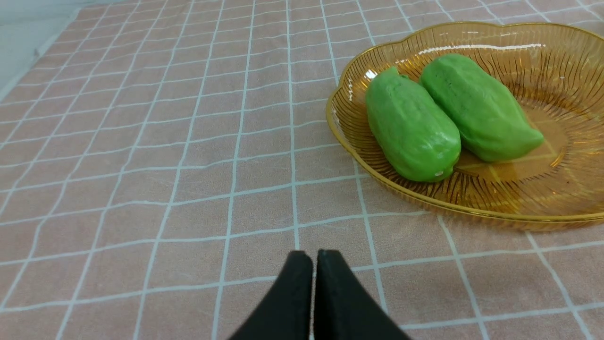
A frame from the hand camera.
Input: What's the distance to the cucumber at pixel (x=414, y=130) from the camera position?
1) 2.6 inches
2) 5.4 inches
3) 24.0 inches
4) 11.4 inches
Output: 4) 11.4 inches
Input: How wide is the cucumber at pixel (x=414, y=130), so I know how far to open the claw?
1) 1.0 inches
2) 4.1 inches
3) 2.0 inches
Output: 3) 2.0 inches
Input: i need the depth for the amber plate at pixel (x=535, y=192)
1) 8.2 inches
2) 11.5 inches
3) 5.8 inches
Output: 2) 11.5 inches
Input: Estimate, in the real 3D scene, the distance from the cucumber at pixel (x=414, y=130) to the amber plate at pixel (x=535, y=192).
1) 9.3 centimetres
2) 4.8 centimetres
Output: 1) 9.3 centimetres
